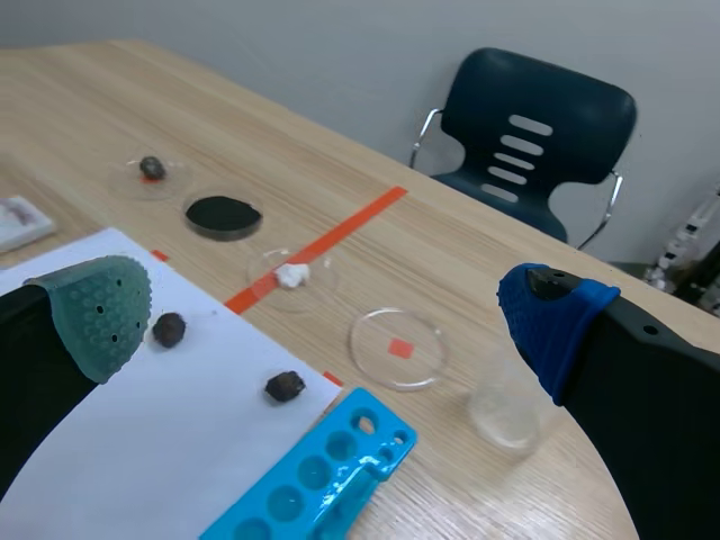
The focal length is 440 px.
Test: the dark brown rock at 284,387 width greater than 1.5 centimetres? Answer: yep
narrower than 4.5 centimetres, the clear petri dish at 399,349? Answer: nope
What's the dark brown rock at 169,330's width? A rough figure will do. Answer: 3 centimetres
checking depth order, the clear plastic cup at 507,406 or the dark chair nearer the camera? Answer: the clear plastic cup
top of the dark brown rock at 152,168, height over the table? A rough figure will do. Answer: 2 centimetres
